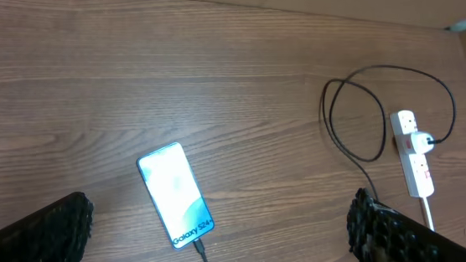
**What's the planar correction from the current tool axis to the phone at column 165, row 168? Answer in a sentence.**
Aligning the claw with the phone at column 165, row 168 in the gripper's frame takes 3.8 in left and 8.3 in down.

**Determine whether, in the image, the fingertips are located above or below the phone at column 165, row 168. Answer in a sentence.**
The fingertips appear below the phone at column 165, row 168 in the image.

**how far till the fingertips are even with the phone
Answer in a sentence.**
For the fingertips to be even with the phone, the arm must advance 11.4 in.

